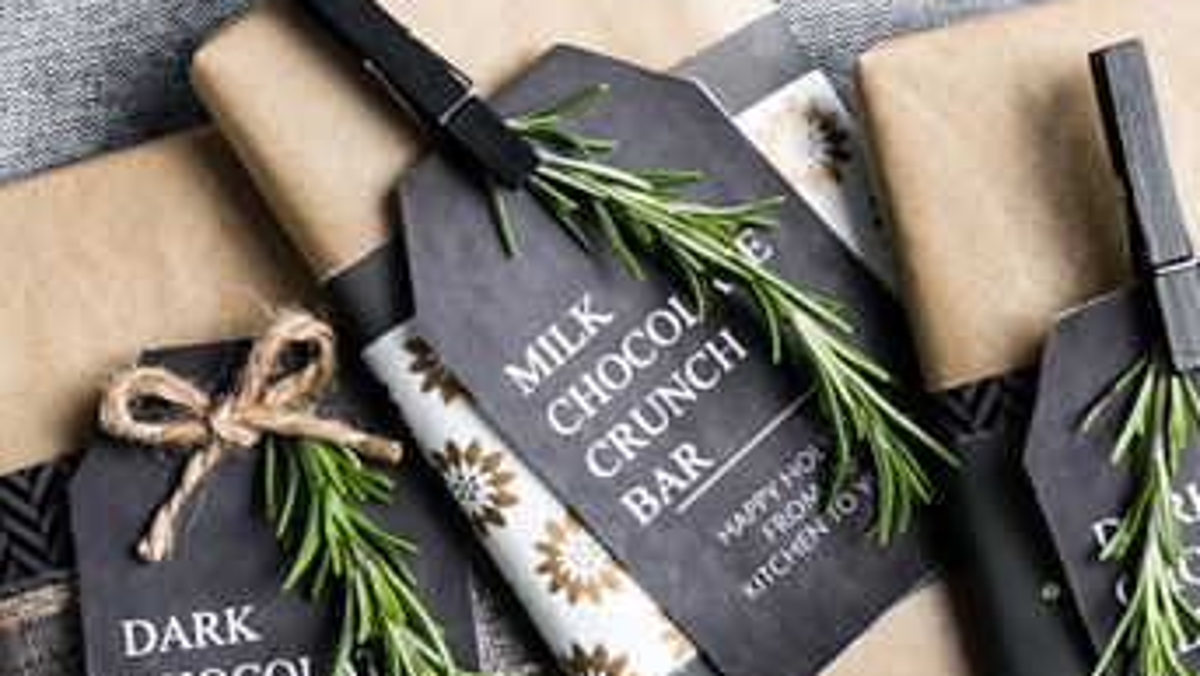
Need depth of the kraft paper wrapped gift near (995, 309) from the camera.
Approx. 716 millimetres
Need depth of the rosemary sprig near (736, 267) from the camera.
Approx. 712 millimetres
Need depth of point (830, 653) from the camera.
Approx. 721 millimetres
Need depth of point (1170, 583) from the camera.
Approx. 711 millimetres
